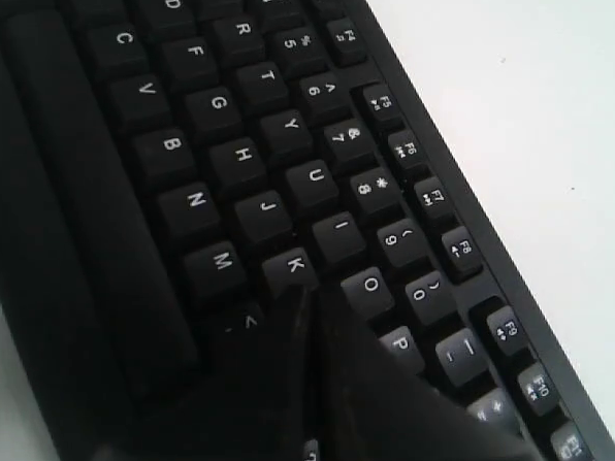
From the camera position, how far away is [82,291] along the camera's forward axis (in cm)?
13.2

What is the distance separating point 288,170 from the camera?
6.14 inches

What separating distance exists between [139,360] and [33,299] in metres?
0.03

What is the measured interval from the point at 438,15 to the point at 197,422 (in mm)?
225

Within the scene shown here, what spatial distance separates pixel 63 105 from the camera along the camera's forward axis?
0.14m

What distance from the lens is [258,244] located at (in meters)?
0.15

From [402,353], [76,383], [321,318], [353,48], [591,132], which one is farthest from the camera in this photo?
[591,132]

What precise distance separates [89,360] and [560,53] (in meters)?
0.25

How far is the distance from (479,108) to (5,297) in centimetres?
19.3

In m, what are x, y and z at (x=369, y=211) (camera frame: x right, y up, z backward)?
(0.020, 0.006, -0.160)

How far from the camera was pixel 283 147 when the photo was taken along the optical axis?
0.16 metres

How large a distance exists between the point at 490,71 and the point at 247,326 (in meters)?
0.17

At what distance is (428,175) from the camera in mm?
174

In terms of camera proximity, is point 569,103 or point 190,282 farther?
point 569,103

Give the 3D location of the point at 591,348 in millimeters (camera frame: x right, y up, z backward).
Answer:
(111, -46, -203)

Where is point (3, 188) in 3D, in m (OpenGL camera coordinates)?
(-0.081, 0.011, -0.136)

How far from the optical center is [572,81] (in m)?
0.25

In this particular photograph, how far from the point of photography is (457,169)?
180mm

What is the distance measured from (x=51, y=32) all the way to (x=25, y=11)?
0.034ft

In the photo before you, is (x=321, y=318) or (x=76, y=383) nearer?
(x=321, y=318)

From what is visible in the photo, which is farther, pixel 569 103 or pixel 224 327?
pixel 569 103

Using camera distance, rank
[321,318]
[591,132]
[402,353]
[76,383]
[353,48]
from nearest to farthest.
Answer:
1. [321,318]
2. [76,383]
3. [402,353]
4. [353,48]
5. [591,132]

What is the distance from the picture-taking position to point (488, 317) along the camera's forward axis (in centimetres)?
16.2
